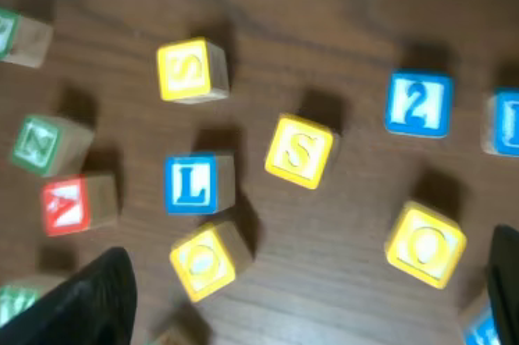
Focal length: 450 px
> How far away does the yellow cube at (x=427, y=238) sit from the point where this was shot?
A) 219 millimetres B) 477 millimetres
A
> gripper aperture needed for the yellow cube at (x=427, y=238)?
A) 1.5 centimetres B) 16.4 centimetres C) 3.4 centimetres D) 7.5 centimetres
C
